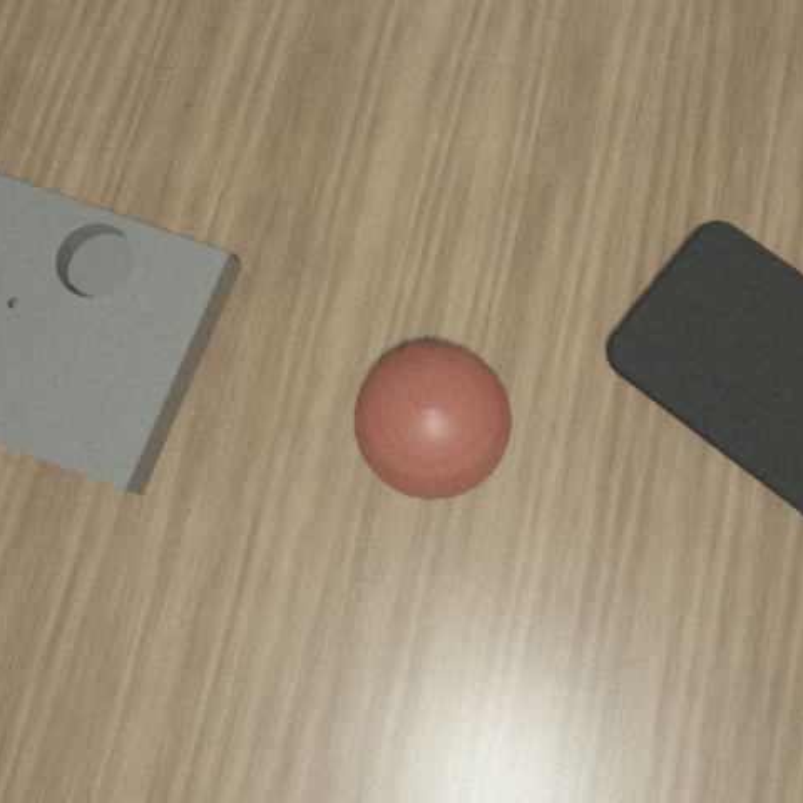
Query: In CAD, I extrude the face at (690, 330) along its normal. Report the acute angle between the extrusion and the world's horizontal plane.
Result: 90 degrees
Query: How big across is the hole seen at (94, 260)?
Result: 3.0 cm
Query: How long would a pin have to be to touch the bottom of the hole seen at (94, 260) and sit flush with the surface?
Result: 1.0 cm
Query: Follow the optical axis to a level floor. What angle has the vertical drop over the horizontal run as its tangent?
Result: 78 degrees
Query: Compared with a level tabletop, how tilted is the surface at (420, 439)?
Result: 24 degrees
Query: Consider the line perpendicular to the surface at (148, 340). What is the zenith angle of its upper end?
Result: 0 degrees
